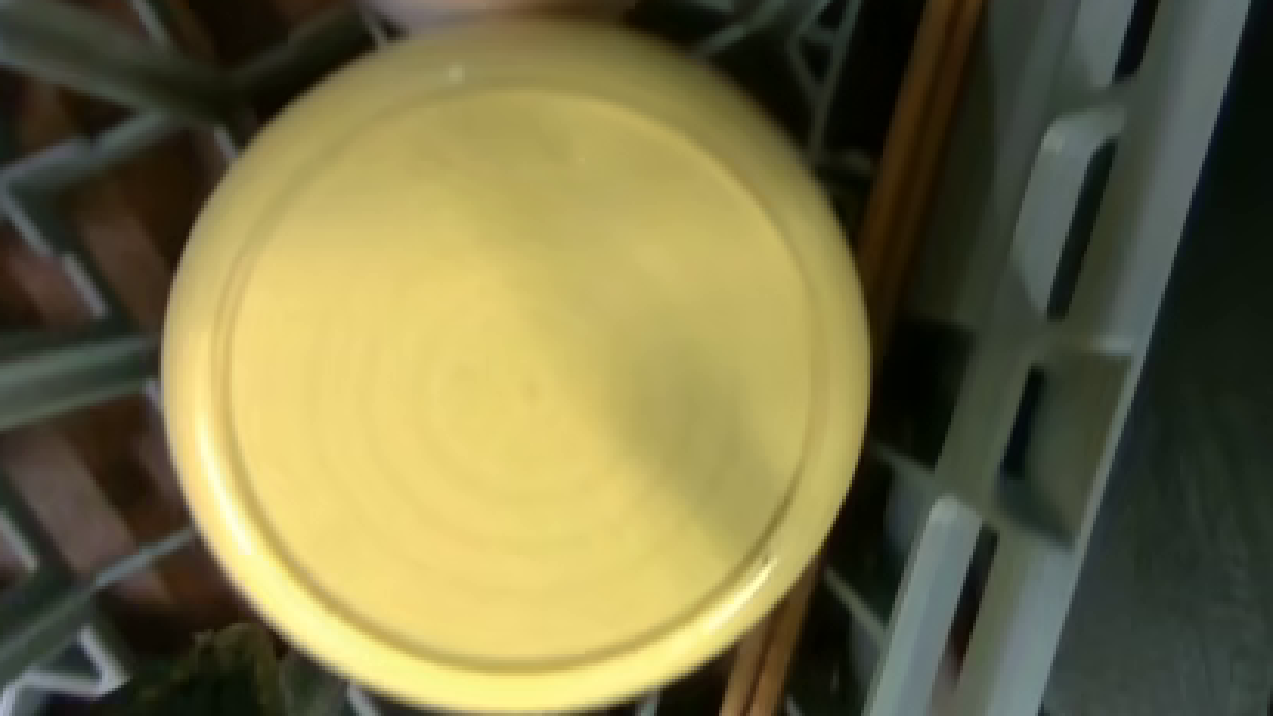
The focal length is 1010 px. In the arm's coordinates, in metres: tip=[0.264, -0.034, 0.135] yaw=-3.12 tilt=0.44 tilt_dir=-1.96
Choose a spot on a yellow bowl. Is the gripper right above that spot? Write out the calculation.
Yellow bowl: pixel (518, 320)
Going straight down, the gripper lands at: (714, 539)
Offset right in the image ≈ -0.027 m
Offset up in the image ≈ 0.032 m
Image right, in the arm's axes = (cos(yaw), sin(yaw)) = (cos(-3.12), sin(-3.12)) = (-1.000, -0.022)
Image up, in the arm's axes = (-sin(yaw), cos(yaw)) = (0.022, -1.000)
Move = offset right × image right + offset up × image up = -0.027 × (-1.000, -0.022) + 0.032 × (0.022, -1.000) = (0.028, -0.031) m
Goal = tip + move = (0.264, -0.034) + (0.028, -0.031) = (0.292, -0.065) m
Distance to move = √(0.028² + (-0.031)²) = 0.042 m
Lined up (within 0.02 m)? 0.042 ≥ 0.02, so no
